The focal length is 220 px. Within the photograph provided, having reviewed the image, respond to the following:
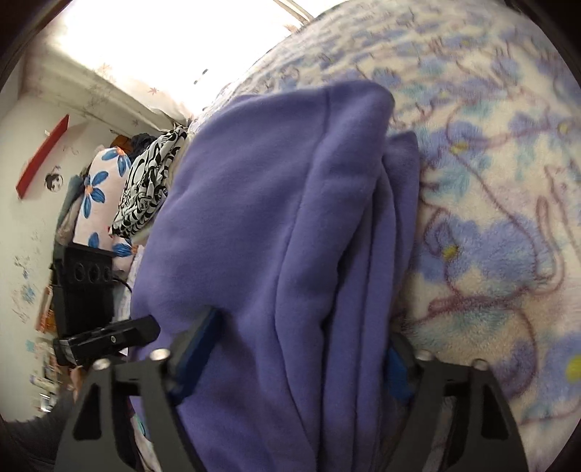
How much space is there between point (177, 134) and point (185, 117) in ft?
3.400

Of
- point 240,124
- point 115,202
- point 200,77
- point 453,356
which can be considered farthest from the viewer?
point 200,77

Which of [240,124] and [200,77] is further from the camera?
[200,77]

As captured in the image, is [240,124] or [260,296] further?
[240,124]

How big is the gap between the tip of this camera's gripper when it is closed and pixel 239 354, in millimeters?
44

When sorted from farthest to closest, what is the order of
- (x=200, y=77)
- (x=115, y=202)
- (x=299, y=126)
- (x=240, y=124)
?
(x=200, y=77)
(x=115, y=202)
(x=240, y=124)
(x=299, y=126)

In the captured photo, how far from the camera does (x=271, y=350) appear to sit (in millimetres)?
89

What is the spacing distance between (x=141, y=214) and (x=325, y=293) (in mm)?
520

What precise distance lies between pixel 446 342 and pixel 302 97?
0.164 m

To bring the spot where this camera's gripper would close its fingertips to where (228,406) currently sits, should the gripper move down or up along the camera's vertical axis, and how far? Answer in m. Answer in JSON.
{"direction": "down", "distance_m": 0.038}

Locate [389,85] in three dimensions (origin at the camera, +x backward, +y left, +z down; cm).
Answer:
(-17.6, -10.7, -18.0)

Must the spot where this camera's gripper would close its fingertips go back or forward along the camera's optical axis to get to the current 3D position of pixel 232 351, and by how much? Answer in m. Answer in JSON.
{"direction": "back", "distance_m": 0.032}

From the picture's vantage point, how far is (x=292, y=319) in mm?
85

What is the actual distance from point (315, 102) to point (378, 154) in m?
0.056

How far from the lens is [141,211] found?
429mm

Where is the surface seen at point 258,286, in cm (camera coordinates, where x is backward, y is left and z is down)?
(-10.1, 1.5, 1.7)

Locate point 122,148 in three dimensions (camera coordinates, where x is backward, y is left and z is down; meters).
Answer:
(-1.119, 1.205, -0.727)

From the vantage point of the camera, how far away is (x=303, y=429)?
0.072 metres

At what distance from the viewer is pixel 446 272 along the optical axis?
0.100 metres

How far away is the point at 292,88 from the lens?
0.336 metres

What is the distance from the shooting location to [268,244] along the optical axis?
0.103m

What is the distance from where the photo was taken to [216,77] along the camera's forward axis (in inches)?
39.04

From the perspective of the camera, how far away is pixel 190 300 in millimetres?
112

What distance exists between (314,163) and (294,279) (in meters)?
0.055

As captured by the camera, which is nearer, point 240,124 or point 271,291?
point 271,291

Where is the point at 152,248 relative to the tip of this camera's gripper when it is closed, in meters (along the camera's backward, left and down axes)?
(-0.013, 0.105, -0.038)

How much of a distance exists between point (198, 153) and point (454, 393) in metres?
0.213
